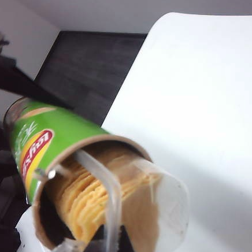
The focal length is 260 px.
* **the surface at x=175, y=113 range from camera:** 18.9 inches.
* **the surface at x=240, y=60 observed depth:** 16.5 inches.
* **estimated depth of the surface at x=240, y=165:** 13.8 inches.
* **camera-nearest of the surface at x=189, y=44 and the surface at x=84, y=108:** The surface at x=189, y=44.
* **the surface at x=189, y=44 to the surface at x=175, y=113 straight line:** 6.0 inches.
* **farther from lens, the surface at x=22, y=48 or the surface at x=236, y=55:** The surface at x=22, y=48.
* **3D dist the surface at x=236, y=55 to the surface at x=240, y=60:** 0.5 inches.
